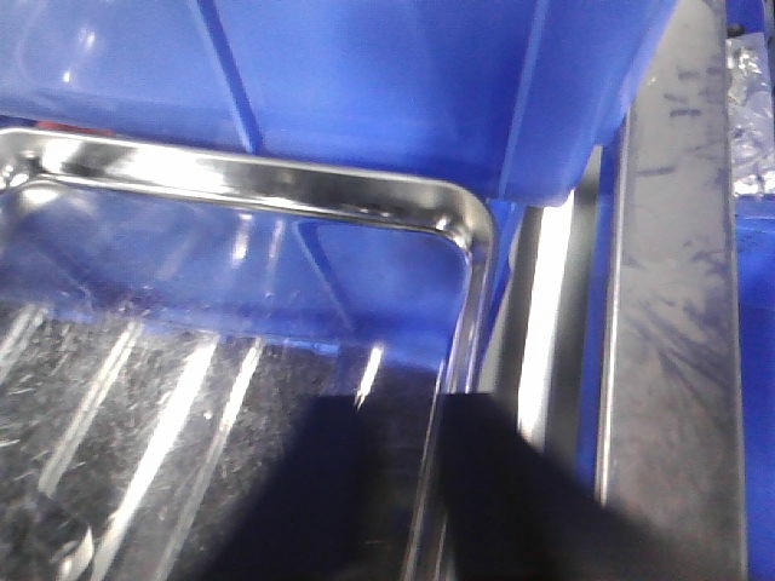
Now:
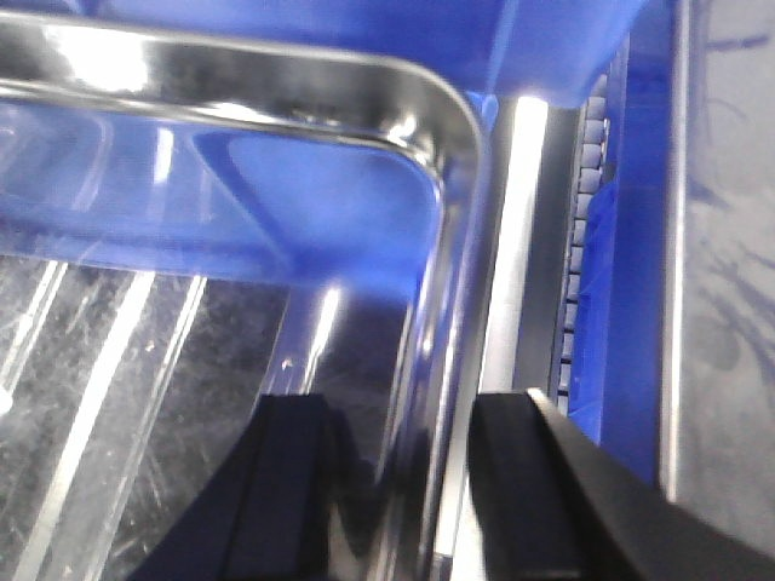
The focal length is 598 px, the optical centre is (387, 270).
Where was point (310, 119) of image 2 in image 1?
[384, 214]
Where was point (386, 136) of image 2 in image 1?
[435, 225]
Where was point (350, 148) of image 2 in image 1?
[409, 234]
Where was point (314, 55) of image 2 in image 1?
[392, 172]
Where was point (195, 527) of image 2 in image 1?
on the gripper
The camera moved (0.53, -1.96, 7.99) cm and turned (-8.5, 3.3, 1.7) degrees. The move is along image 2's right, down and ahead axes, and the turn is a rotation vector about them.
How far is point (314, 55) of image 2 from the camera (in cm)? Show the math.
Same point in image 1: (392, 172)
Lens distortion: small
Corrected for the turn = (392, 172) rotated by (8.5, -3.3, -1.7) degrees = (353, 78)
Disparity in x = 353 - 314 = 39 px
Pixels from centre = 353 - 387 = -34 px
Depth = (focal length * move right - pixels from centre * move ahead) / disparity = (598 * 0.53 - (-34) * 7.99) / 39 = (316.94 - (-271.66)) / 39 = 588.6 / 39 = 15.1 cm
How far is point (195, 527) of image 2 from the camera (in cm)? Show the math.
Same point in image 1: it moves with the camera, so can't triangulate
Estimated depth: about 7.8 cm
